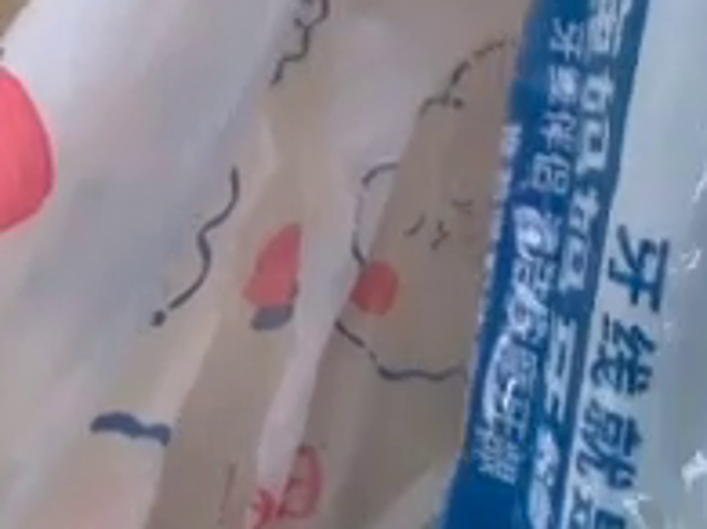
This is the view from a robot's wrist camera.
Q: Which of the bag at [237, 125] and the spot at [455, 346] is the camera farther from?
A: spot at [455, 346]
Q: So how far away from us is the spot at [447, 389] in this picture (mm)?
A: 270
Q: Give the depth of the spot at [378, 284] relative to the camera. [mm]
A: 274
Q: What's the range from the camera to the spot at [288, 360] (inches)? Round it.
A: 11
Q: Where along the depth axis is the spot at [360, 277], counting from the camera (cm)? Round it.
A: 27
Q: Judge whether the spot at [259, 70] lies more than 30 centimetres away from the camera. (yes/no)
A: No
